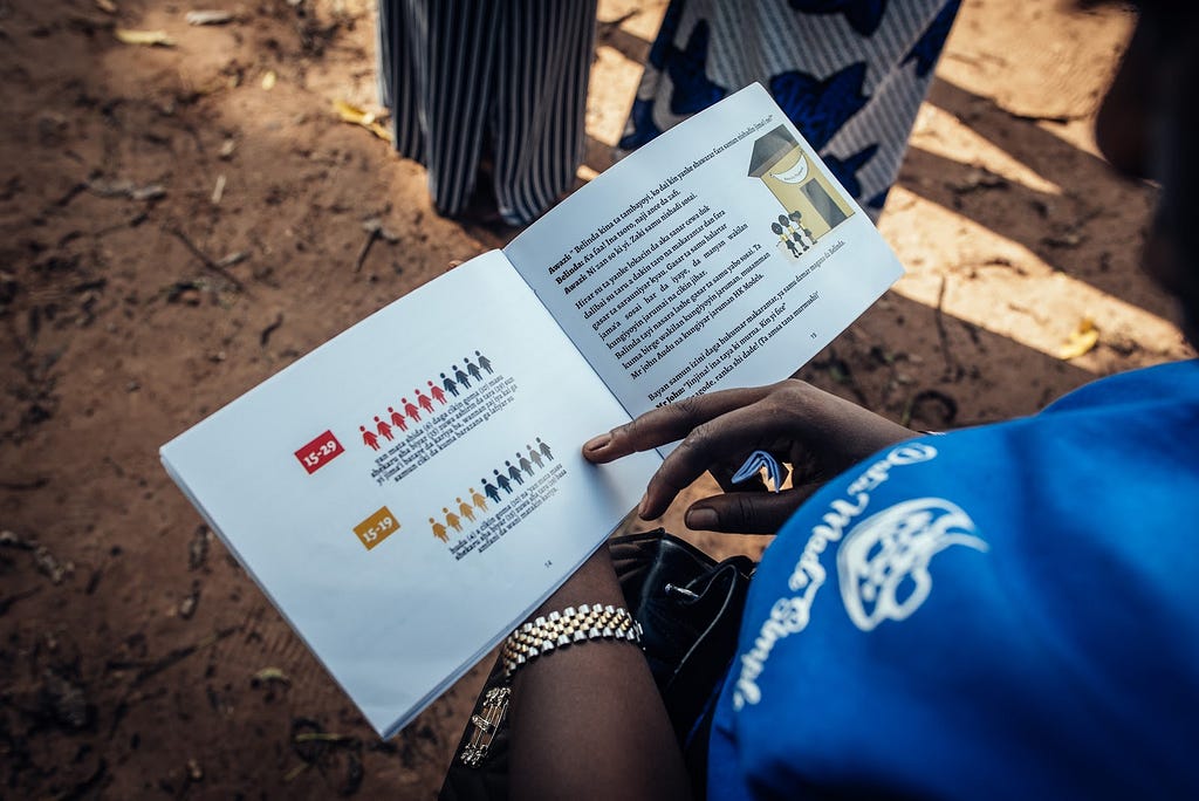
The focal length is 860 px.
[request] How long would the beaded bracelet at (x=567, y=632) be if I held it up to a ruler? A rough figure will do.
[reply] About 6 cm
